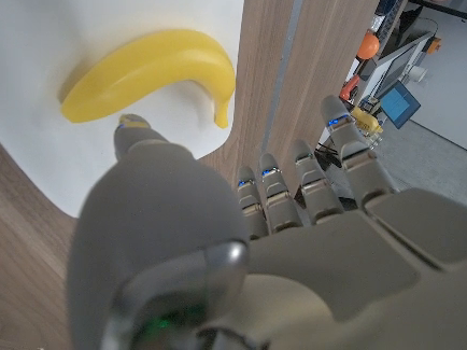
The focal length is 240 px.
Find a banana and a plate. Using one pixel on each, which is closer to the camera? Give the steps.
Banana: at (151, 72), depth ≈ 17.9 cm
Plate: at (14, 27), depth ≈ 12.9 cm
Depths: 12.9 < 17.9
Closer: plate
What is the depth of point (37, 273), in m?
0.258
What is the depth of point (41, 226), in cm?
23.0
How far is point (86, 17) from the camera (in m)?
0.152
